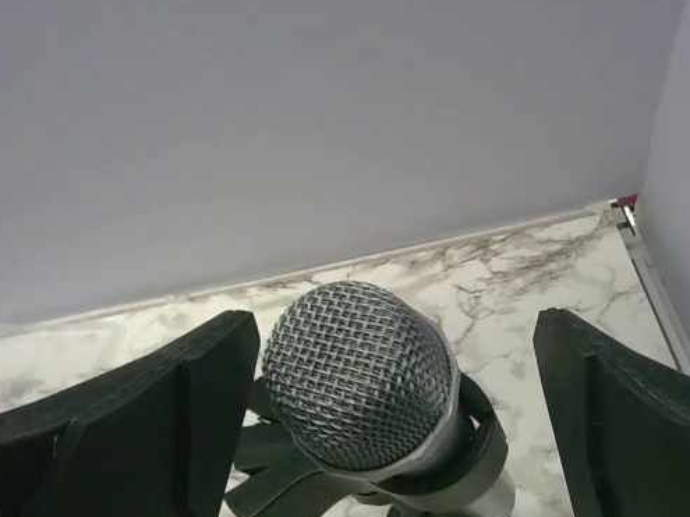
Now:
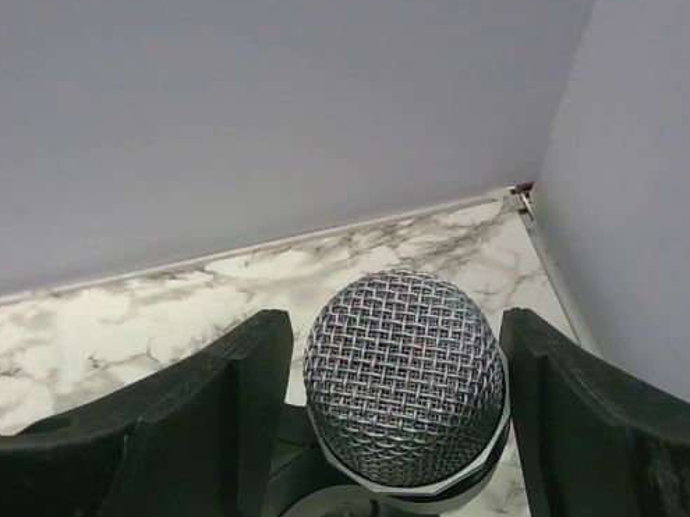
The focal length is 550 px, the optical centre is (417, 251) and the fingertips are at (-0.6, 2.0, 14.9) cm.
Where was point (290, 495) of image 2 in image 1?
[282, 485]
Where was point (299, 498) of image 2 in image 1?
[286, 486]
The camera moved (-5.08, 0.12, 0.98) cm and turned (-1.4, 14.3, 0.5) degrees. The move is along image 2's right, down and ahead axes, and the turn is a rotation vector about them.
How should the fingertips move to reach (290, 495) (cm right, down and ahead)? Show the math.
In image 1: (282, 485)
Lens distortion: small
With the camera's turn undone = (282, 485) rotated by (1.4, -14.3, -0.5) degrees = (128, 493)
Shift in x = 128 − 290 = -162 px
Pixels from centre = 128 − 417 = -289 px
Depth = (focal length × move right − pixels from centre × move ahead) / shift = (550 × (-5.08) − (-289) × 0.98) / (-162) = (-2794 − (-283.22)) / (-162) = -2510.78 / (-162) = 15.5 cm
Right of the camera = (x − centre x) × depth / focal length = (290 − 417) × 15.5 / 550 = -3.6 cm
Down from the camera = (y − centre y) × depth / focal length = (495 − 251) × 15.5 / 550 = 6.9 cm
Offset = (right, down, depth) − fingertips = (-3.6, 6.9, 15.5) − (-0.6, 2.0, 14.9) = (-3.0, 4.9, 0.6) cm
Between the fingers? no
